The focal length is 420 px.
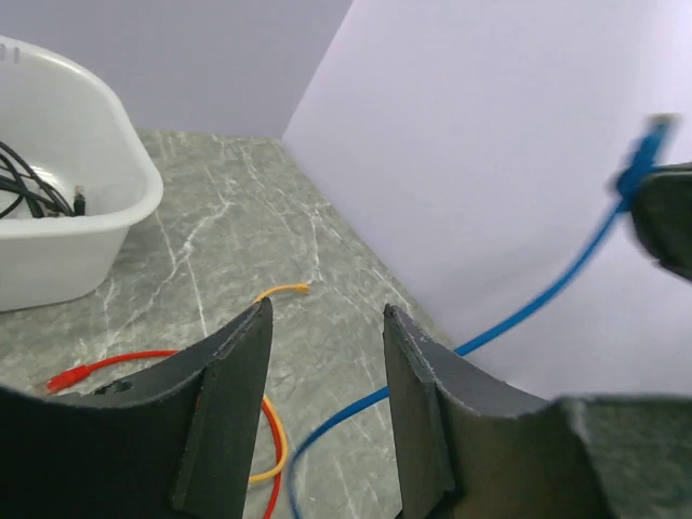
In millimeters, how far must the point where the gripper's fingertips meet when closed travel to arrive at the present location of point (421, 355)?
58

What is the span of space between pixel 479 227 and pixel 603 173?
20.3 centimetres

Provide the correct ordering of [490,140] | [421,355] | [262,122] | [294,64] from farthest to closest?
[262,122]
[294,64]
[490,140]
[421,355]

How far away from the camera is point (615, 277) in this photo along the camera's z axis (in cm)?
62.4

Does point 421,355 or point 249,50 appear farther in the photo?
point 249,50

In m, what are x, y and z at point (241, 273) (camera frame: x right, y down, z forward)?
(-0.149, 0.016, 0.613)

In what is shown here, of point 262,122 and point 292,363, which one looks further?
point 262,122

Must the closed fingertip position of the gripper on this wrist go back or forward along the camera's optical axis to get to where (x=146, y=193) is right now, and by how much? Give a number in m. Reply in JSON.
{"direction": "forward", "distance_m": 0.258}

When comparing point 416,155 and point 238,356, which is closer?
point 238,356

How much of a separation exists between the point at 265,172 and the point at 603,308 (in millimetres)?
639

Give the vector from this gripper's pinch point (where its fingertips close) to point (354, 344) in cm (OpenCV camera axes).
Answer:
(2.0, 10.5, 48.5)

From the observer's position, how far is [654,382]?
620 millimetres

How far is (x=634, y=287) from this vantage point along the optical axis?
2.005 ft

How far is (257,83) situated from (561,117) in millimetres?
545

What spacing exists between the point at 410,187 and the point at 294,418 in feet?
1.596

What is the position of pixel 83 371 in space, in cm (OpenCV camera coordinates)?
(-24.7, 10.4, 39.8)

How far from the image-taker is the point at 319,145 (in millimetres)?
922

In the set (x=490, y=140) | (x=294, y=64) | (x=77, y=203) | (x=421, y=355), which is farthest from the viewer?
(x=294, y=64)

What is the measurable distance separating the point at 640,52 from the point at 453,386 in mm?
684

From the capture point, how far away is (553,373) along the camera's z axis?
71.3 centimetres

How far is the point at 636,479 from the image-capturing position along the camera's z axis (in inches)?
1.15

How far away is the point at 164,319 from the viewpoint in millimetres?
493

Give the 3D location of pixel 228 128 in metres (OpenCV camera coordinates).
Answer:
(-0.235, -0.272, 0.856)

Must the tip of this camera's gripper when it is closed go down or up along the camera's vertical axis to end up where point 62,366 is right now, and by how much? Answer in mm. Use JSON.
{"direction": "down", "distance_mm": 81}

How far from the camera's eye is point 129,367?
432 mm

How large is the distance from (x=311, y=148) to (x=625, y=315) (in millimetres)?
669

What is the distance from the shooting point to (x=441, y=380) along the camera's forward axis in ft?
0.268
